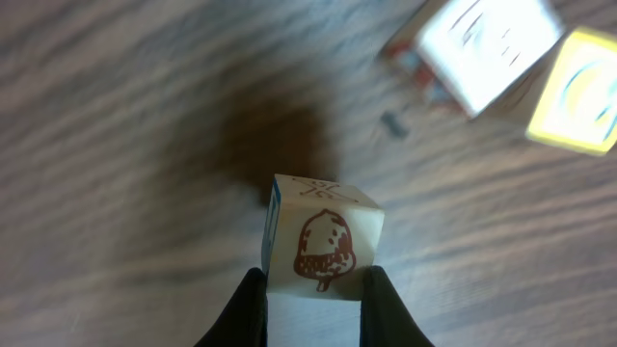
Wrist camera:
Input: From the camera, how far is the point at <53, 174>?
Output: Estimated at 11.7 cm.
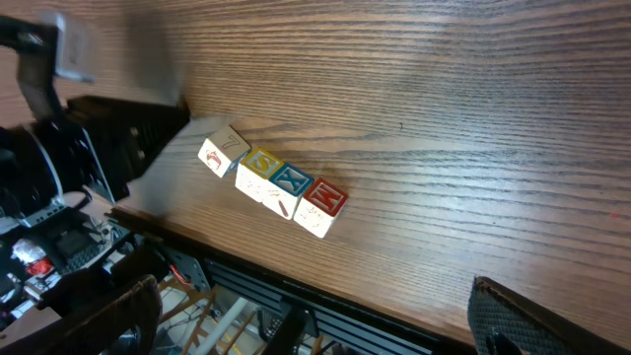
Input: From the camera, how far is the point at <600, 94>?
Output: Estimated at 15.0 cm.
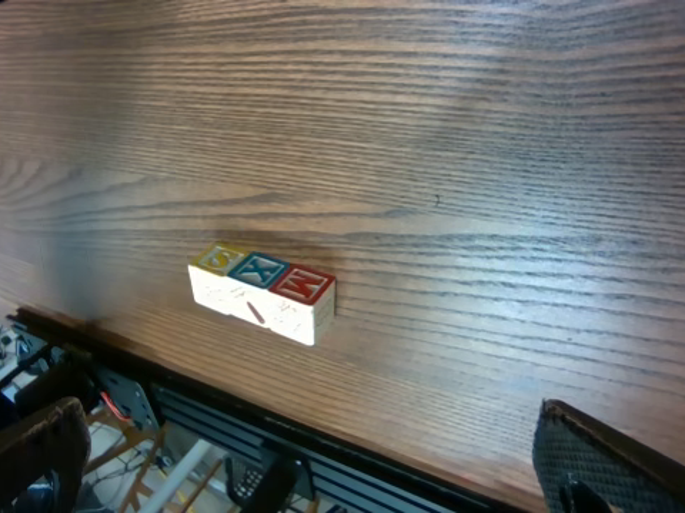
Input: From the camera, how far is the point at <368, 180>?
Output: Estimated at 22.8 cm.
